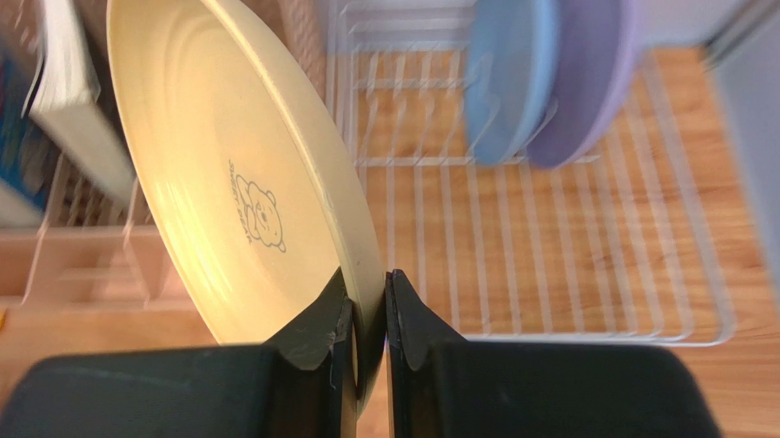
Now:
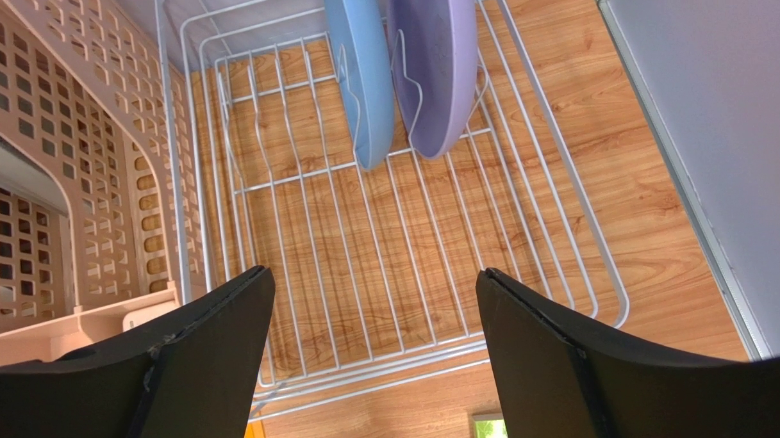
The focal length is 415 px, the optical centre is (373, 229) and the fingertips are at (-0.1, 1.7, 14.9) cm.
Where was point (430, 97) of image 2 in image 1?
[567, 112]
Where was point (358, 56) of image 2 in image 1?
[537, 54]
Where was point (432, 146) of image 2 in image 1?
[550, 158]
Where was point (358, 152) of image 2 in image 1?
[479, 149]
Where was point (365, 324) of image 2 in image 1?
[454, 306]
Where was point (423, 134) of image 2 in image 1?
[539, 148]
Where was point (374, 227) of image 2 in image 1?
[476, 222]
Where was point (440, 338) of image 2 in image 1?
[521, 331]
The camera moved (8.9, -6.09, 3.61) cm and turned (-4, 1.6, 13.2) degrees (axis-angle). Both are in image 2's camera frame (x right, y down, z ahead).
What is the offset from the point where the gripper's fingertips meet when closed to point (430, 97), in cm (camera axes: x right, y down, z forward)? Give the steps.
Match in image 1: (567, 112)
Lens distortion: small
Corrected for the turn = (567, 112) rotated by (4, -1.6, -13.2) degrees = (523, 41)
Parallax in x = 523 − 430 = 93 px
Pixels from centre = 523 − 373 = 150 px
Depth = (focal length × move right − pixels from centre × move ahead) / parallax = (415 × 8.9 − 150 × 3.61) / 93 = (3693.5 − 541.5) / 93 = 3152 / 93 = 33.9 cm
Right of the camera = (x − centre x) × depth / focal length = (430 − 373) × 33.9 / 415 = 4.7 cm
Down from the camera = (y − centre y) × depth / focal length = (97 − 229) × 33.9 / 415 = -10.8 cm
From the fingertips = (right, down, depth) − fingertips = (4.7, -10.8, 33.9) − (-0.1, 1.7, 14.9) = (4.8, -12.5, 19.0) cm
If I closed now, would that point be between the fingertips? no
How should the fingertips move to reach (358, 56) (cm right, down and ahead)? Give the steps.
Match in image 1: (537, 54)
Lens distortion: small
Corrected for the turn = (537, 54) rotated by (4, -1.6, -13.2) degrees = (481, -12)
Parallax in x = 481 − 358 = 123 px
Pixels from centre = 481 − 373 = 108 px
Depth = (focal length × move right − pixels from centre × move ahead) / parallax = (415 × 8.9 − 108 × 3.61) / 123 = (3693.5 − 389.88) / 123 = 3303.62 / 123 = 26.9 cm
Right of the camera = (x − centre x) × depth / focal length = (358 − 373) × 26.9 / 415 = -1.0 cm
Down from the camera = (y − centre y) × depth / focal length = (56 − 229) × 26.9 / 415 = -11.2 cm
From the fingertips = (right, down, depth) − fingertips = (-1.0, -11.2, 26.9) − (-0.1, 1.7, 14.9) = (-0.9, -12.9, 12.0) cm
If I closed now, would that point be between the fingertips? no
